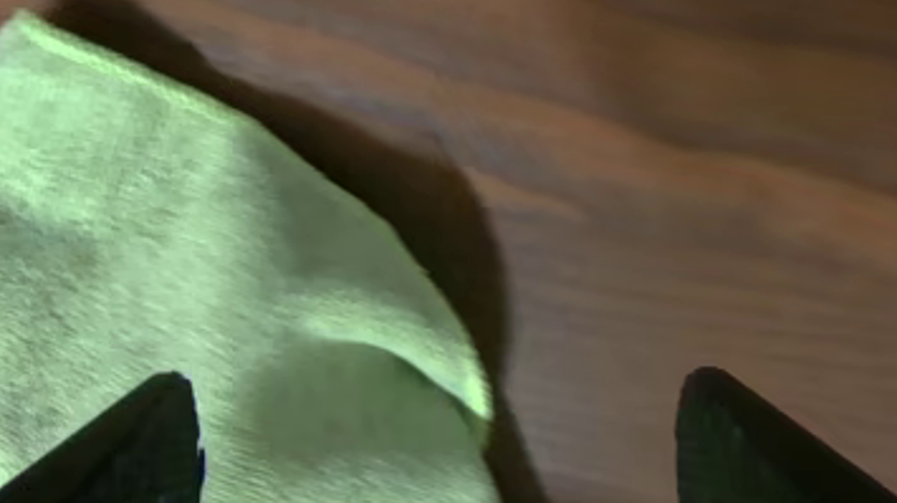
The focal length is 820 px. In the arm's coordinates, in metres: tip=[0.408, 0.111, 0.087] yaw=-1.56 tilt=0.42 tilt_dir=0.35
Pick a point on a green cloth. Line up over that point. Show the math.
Green cloth: pixel (94, 238)
Going straight down, the gripper lands at: (490, 270)
Gap right in the image ≈ -0.093 m
Gap up in the image ≈ 0.005 m
Image right, in the arm's axes = (cos(yaw), sin(yaw)) = (cos(-1.56), sin(-1.56)) = (0.011, -1.000)
Image up, in the arm's axes = (-sin(yaw), cos(yaw)) = (1.000, 0.011)
Move = gap right · image right + gap up · image up = -0.093 · (0.011, -1.000) + 0.005 · (1.000, 0.011) = (0.004, 0.093) m
Target = tip + move = (0.408, 0.111) + (0.004, 0.093) = (0.412, 0.204) m
Distance to move = √(0.004² + 0.093²) = 0.093 m
Lined up before moving (within 0.02 m)? 0.093 ≥ 0.02, so no
